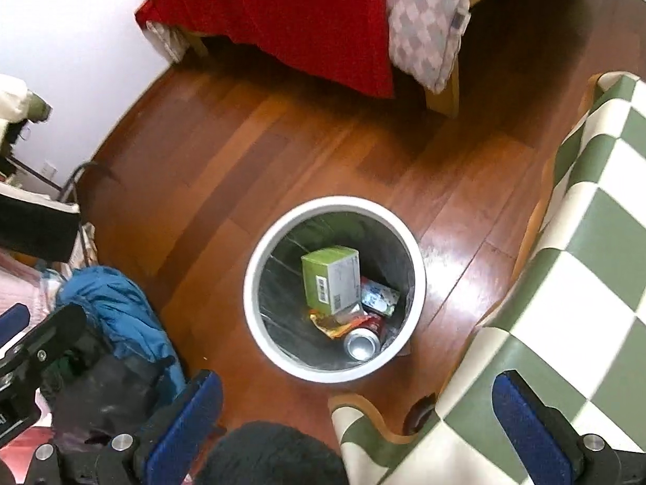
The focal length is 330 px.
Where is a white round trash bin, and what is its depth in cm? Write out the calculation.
Pixel: (279, 322)
Edge pixels: (334, 196), (334, 382)
Size in pixels = 382 - 196 = 186 px
Physical size ~ 25.1 cm
Depth = focal length * physical size / size in pixels = 330 * 25.1 / 186 = 44.5 cm
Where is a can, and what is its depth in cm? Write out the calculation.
Pixel: (360, 343)
Edge pixels: (349, 356), (373, 332)
Size in pixels = sqrt((373 - 349)**2 + (356 - 332)**2) = 34 px
Physical size ~ 5.9 cm
Depth = focal length * physical size / size in pixels = 330 * 5.9 / 34 = 57.3 cm
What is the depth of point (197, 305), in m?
0.796
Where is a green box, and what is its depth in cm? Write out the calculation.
Pixel: (331, 270)
Edge pixels: (329, 246), (333, 314)
Size in pixels = sqrt((333 - 329)**2 + (314 - 246)**2) = 68 px
Physical size ~ 10.7 cm
Depth = focal length * physical size / size in pixels = 330 * 10.7 / 68 = 51.9 cm
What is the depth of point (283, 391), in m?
0.675
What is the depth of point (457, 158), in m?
0.734
